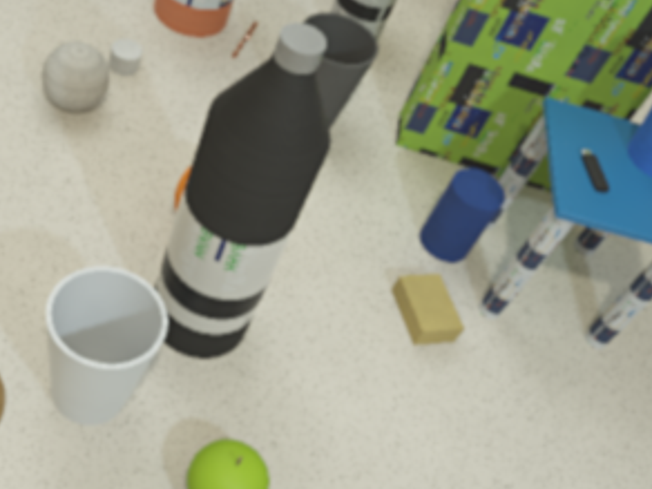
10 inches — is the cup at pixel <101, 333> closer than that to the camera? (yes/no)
No.
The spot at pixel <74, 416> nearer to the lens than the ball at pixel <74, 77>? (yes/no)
Yes.
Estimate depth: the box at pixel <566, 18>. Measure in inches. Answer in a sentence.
The box at pixel <566, 18> is at a depth of 35.8 inches.
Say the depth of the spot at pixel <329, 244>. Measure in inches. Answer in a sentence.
The camera's distance to the spot at pixel <329, 244> comes out to 36.4 inches.
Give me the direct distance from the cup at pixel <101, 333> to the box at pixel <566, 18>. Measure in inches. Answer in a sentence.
The actual distance between the cup at pixel <101, 333> and the box at pixel <566, 18> is close to 20.0 inches.
